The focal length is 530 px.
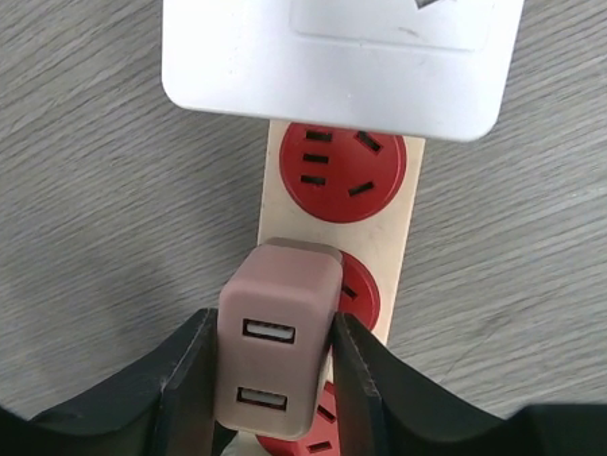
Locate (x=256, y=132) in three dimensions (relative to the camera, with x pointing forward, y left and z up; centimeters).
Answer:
(18.7, 1.6, 3.3)

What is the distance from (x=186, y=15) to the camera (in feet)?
0.313

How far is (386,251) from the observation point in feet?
0.523

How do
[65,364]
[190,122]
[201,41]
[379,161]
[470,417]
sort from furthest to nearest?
1. [65,364]
2. [190,122]
3. [379,161]
4. [201,41]
5. [470,417]

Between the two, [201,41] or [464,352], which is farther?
[464,352]

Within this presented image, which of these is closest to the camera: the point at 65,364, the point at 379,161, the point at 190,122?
the point at 379,161

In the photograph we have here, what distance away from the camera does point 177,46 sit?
97 mm

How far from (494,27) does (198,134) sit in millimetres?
123

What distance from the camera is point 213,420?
13.0 cm

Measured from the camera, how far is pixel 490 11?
0.088m

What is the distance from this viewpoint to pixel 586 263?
0.587 feet

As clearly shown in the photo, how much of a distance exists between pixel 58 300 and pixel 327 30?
0.576 feet

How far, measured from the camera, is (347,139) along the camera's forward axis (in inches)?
5.96

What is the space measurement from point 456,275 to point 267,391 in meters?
0.090

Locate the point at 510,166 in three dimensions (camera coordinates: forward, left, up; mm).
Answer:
(176, -68, 20)

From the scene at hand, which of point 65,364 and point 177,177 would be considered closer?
point 177,177

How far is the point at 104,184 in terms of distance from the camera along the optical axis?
0.201 metres

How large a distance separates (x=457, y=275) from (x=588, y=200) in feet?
0.157

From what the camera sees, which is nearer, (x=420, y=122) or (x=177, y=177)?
(x=420, y=122)

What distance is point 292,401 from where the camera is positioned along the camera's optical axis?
126 mm

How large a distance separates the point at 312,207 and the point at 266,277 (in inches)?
1.53

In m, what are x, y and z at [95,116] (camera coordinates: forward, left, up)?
(0.196, 0.077, 0.041)

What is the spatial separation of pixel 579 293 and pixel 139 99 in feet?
0.553
